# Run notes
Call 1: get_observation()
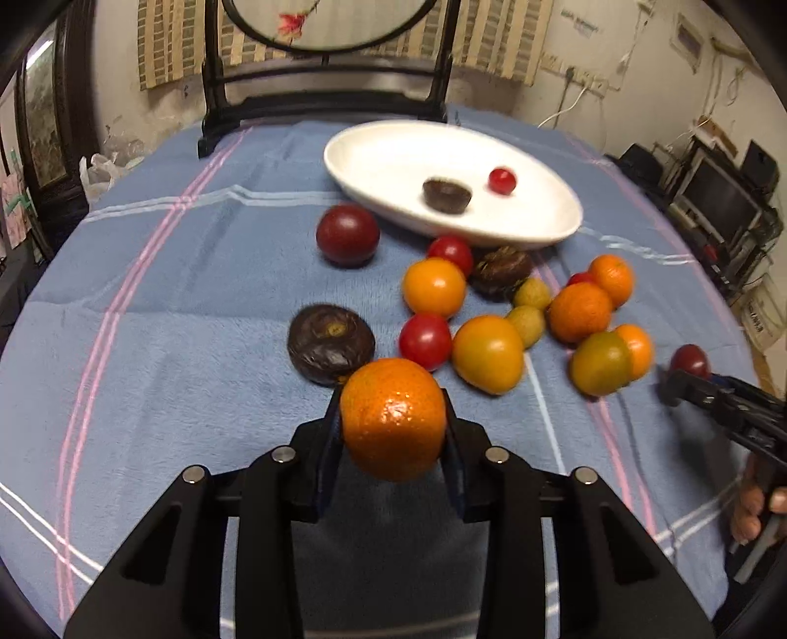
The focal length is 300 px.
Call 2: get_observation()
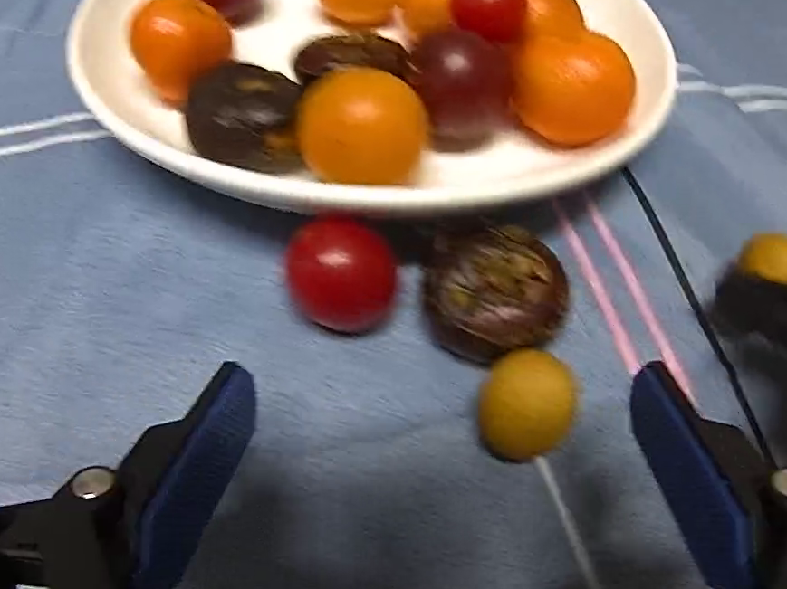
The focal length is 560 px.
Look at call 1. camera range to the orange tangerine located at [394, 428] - 9cm
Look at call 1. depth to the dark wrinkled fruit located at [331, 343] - 14cm
